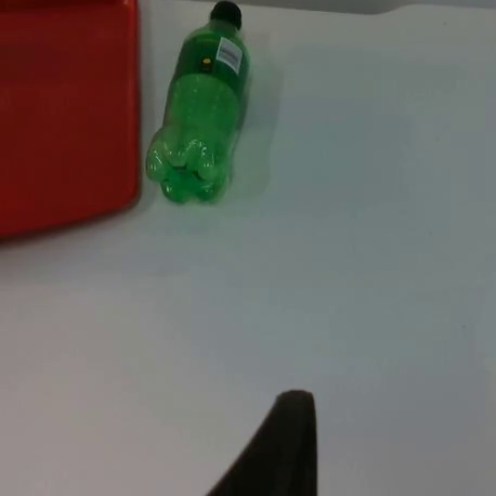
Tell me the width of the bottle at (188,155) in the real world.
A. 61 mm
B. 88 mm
A
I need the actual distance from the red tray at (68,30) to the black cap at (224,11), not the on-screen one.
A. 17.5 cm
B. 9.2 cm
A
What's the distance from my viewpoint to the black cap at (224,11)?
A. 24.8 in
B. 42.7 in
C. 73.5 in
A
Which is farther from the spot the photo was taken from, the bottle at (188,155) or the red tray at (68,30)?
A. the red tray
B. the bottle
A
